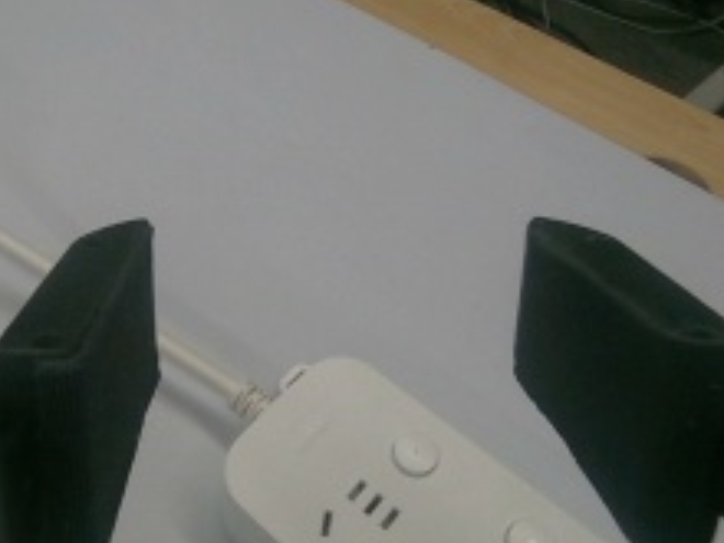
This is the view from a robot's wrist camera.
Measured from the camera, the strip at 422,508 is 22cm away.
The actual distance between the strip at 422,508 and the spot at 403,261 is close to 13cm.
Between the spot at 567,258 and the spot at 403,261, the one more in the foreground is the spot at 567,258.
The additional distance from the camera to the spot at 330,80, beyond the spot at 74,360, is 33cm.
